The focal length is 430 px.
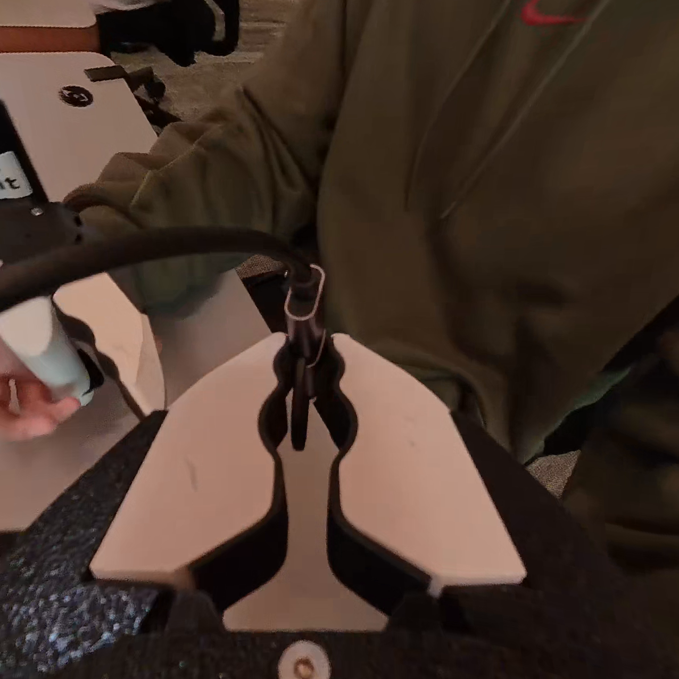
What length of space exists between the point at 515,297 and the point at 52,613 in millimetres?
356

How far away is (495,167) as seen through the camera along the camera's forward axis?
0.321 m

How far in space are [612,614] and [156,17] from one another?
4.056ft

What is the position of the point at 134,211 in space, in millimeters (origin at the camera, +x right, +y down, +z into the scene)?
(-162, -98, 334)

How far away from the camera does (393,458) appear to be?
8.1cm

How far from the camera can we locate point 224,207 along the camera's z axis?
38.9 cm

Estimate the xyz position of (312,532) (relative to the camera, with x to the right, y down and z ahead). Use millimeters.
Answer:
(-24, 161, 338)

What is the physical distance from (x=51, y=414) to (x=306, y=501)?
20.6 centimetres

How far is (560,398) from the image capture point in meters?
0.352

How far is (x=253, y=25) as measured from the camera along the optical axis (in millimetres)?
2088

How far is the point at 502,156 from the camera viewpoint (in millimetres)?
316

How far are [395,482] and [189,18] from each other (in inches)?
46.17

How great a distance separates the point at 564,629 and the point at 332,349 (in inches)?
3.02

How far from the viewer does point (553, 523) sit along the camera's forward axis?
0.234 feet

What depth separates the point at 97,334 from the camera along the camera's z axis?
17.5 centimetres

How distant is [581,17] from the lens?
0.264m

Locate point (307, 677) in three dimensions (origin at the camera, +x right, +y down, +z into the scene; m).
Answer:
(-0.004, 0.042, 0.049)
